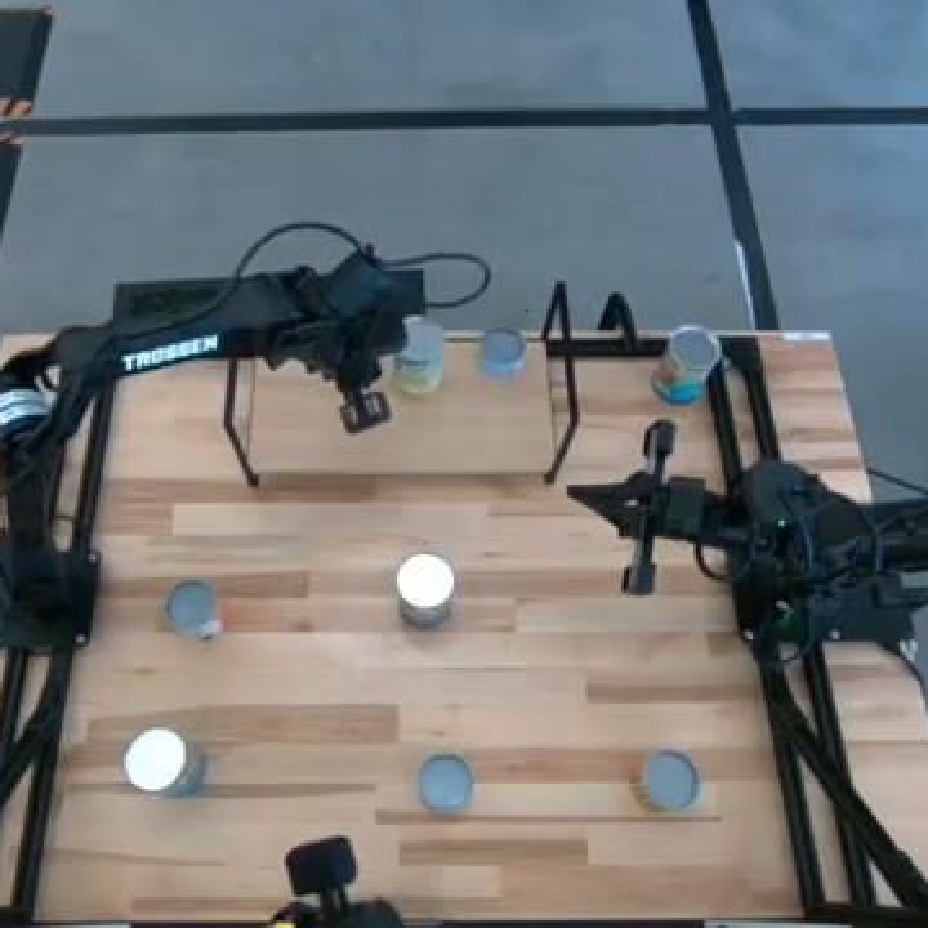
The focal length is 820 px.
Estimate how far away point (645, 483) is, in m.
0.845
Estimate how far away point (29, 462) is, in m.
0.727
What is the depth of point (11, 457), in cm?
71.5
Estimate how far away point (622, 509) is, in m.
0.843
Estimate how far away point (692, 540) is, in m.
0.781
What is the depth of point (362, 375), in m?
0.956
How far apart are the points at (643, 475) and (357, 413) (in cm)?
32.2
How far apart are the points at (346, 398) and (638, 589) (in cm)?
38.2
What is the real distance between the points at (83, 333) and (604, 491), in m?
0.526
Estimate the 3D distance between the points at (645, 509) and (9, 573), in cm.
68.9
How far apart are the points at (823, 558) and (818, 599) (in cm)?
10.8
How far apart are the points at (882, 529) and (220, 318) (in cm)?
67.2
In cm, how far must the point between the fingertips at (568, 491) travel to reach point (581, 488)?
1.4
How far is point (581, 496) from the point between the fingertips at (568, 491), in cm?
1.5
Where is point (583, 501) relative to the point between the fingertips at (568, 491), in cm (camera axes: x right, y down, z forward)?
1.4, 1.0, -0.9
